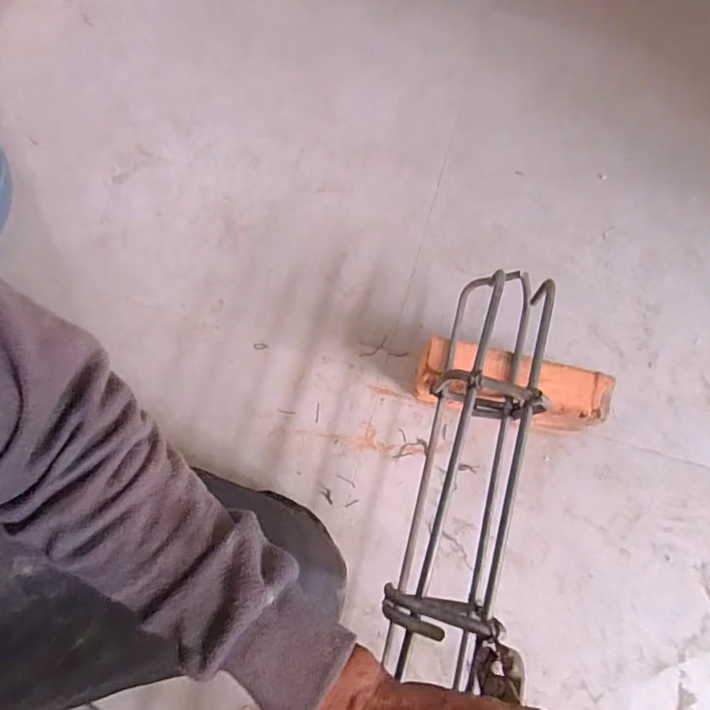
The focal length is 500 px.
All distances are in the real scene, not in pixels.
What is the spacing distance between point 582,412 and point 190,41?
2.468ft

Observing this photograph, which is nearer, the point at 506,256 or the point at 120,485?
the point at 120,485

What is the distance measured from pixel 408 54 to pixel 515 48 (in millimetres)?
166

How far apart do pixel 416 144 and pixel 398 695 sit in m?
0.634

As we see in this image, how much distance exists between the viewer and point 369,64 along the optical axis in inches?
28.39

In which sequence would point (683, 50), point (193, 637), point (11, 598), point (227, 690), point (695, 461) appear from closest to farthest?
point (193, 637) → point (11, 598) → point (227, 690) → point (695, 461) → point (683, 50)

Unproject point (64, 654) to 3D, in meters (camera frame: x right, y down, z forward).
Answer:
(-0.182, 0.187, 0.316)

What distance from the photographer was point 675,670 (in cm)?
51.3

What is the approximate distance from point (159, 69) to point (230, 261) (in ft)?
1.094

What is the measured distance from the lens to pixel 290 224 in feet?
2.152

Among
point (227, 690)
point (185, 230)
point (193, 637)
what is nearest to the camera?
point (193, 637)

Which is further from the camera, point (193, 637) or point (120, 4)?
point (120, 4)

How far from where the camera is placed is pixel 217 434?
585mm

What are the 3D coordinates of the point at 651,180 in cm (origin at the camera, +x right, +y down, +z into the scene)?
(40.1, -23.6, 67.7)

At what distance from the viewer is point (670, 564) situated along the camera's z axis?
54.4 centimetres

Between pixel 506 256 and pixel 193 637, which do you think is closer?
pixel 193 637

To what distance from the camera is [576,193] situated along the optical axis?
26.44 inches

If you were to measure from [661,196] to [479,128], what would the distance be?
260mm

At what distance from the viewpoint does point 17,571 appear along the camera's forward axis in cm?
31.3

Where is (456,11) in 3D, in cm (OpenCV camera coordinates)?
(15.1, -51.4, 75.0)

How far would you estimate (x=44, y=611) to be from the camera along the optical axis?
31.7 centimetres

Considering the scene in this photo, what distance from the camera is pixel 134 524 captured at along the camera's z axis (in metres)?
0.260

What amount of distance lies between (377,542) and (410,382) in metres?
0.184
